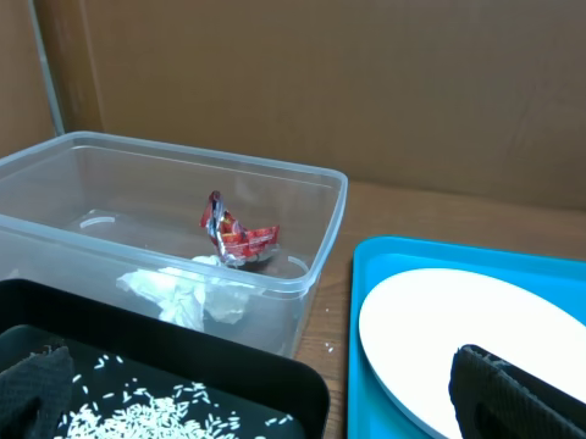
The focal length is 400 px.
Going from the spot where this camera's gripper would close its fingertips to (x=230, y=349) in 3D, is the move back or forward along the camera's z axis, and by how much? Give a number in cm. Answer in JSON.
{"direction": "forward", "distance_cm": 16.3}

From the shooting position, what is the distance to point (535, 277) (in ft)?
1.42

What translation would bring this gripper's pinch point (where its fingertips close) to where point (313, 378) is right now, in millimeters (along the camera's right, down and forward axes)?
(20, 65, 151)

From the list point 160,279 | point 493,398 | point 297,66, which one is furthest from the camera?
point 297,66

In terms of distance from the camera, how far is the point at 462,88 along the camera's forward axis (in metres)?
0.53

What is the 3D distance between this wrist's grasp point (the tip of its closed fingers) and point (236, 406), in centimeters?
19.7

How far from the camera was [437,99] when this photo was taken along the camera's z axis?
1.788 feet

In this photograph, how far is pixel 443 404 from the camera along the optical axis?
0.28 metres

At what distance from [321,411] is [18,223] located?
239mm

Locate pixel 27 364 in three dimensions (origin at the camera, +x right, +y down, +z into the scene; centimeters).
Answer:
(-5.2, 2.9, 7.4)

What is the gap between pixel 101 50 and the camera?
0.62 m

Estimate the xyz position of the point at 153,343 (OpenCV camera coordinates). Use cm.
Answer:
(-10.0, 8.8, 27.6)

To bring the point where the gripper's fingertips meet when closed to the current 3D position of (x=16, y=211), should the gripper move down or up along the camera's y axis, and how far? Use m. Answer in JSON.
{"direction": "up", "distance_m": 0.042}

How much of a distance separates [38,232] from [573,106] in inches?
23.75

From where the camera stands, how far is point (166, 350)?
0.900 ft

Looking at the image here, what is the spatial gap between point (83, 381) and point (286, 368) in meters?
0.15

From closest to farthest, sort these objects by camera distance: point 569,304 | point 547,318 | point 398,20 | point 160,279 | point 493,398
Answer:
point 493,398 < point 160,279 < point 547,318 < point 569,304 < point 398,20

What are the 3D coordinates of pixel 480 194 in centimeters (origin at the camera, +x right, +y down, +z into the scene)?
(27.1, -3.6, 59.6)

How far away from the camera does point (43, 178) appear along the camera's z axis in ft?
1.29

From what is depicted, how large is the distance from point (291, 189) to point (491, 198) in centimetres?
35.1

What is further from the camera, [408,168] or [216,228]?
[408,168]

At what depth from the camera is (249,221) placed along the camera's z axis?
426mm

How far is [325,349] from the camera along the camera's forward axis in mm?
321

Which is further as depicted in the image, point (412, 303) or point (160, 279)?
point (412, 303)

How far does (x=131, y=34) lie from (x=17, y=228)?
45.3 centimetres

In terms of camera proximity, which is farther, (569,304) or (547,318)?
(569,304)

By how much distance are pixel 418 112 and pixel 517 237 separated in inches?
8.05
